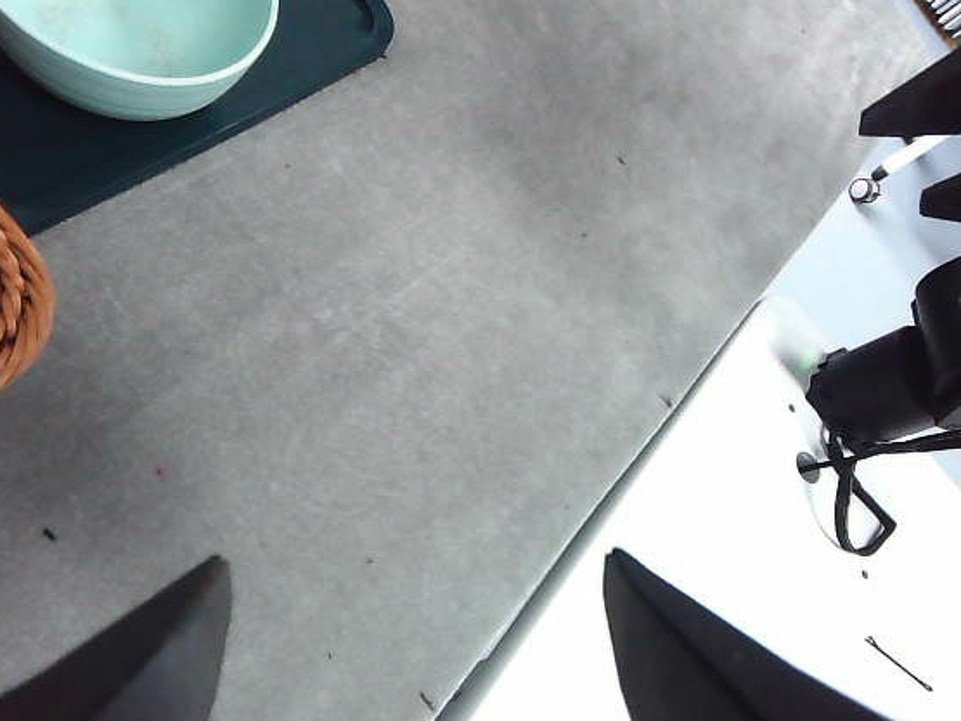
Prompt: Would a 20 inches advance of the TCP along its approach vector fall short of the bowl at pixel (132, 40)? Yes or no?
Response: no

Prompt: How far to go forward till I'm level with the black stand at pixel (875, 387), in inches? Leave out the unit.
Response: 12.9

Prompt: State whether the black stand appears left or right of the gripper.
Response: right

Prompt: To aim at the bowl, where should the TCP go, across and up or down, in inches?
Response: 5.2 to the left; 3.6 up

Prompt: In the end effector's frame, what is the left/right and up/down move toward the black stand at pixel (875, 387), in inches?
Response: 10.5 to the right; 3.6 down

